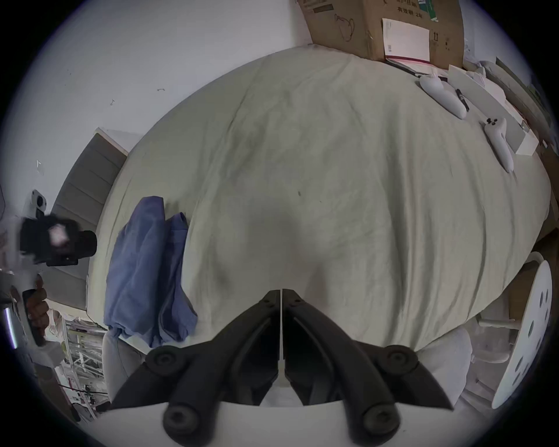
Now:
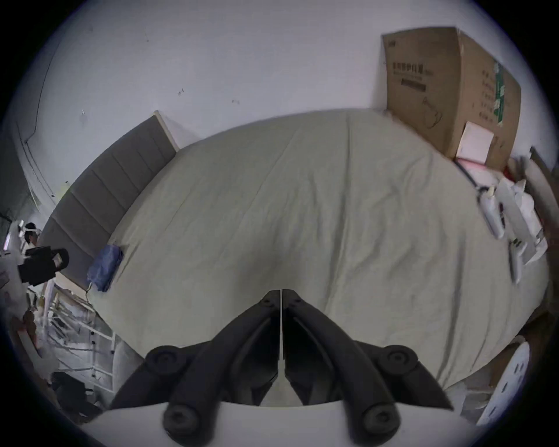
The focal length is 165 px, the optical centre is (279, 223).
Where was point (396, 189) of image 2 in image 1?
[292, 95]
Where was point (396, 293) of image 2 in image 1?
[278, 197]
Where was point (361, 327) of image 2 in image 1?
[233, 249]
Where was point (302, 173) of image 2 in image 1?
[203, 122]
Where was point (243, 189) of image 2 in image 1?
[159, 160]
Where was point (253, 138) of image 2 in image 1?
[177, 114]
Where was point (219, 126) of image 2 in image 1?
[155, 116]
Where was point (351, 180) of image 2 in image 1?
[243, 108]
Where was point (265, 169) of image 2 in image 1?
[177, 135]
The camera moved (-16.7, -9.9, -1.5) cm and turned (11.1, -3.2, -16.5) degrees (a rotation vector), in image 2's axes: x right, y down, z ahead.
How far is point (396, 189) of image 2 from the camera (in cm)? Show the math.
Same point in image 1: (292, 95)
Lens distortion: too large to triangulate
Depth ≈ 31.9 cm
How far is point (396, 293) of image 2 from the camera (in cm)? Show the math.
Same point in image 1: (278, 197)
Lens distortion: too large to triangulate
Depth ≈ 19.7 cm
